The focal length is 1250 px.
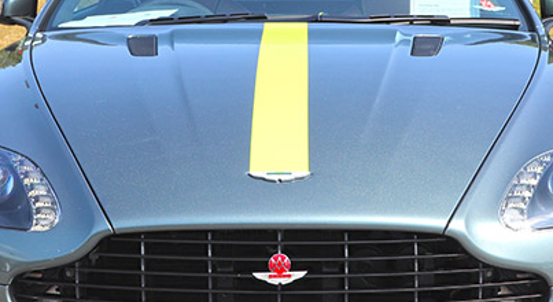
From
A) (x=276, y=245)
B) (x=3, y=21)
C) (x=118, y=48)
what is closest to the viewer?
(x=276, y=245)

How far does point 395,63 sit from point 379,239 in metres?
0.82

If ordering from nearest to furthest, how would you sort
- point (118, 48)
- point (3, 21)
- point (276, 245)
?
point (276, 245), point (118, 48), point (3, 21)

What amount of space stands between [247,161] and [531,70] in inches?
37.0

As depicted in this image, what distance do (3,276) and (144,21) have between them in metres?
1.45

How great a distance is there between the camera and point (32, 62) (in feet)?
11.3

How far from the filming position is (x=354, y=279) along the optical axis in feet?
8.50

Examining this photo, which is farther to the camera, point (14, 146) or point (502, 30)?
point (502, 30)

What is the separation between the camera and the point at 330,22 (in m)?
3.81

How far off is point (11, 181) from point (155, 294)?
0.44 meters

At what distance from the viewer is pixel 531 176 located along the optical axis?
2.76 m

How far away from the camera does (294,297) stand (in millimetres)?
2572

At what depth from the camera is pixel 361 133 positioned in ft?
9.37

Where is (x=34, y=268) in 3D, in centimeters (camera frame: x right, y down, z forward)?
(-50, 24, 260)

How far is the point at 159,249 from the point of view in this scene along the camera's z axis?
2.60 m

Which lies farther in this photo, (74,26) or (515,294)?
(74,26)

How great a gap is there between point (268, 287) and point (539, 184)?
2.15 ft

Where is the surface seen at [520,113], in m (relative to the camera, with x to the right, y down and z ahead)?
(0.58, -0.09, 2.98)

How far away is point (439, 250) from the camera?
2604 millimetres

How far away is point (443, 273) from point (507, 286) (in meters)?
0.14

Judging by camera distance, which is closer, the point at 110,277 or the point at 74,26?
the point at 110,277

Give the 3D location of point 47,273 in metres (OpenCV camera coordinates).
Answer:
(-0.48, 0.26, 2.64)

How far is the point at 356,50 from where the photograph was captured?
341cm
